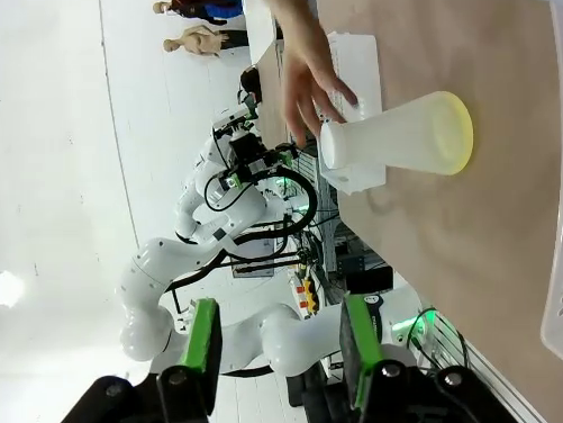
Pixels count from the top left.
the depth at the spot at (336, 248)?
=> 2.06 m
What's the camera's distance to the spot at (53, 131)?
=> 4.01 m
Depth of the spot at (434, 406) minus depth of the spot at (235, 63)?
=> -4.11 m
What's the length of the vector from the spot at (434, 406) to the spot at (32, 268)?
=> 5.33 m
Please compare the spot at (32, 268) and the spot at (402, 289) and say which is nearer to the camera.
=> the spot at (402, 289)
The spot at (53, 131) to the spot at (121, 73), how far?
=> 1.02 m
